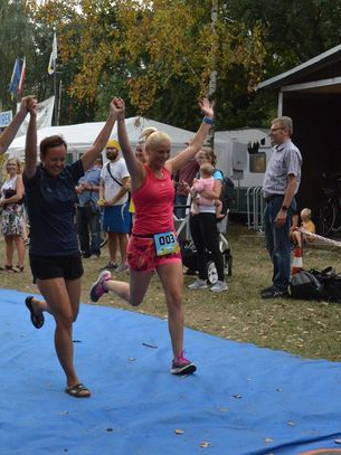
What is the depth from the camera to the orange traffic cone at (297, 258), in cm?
950.8
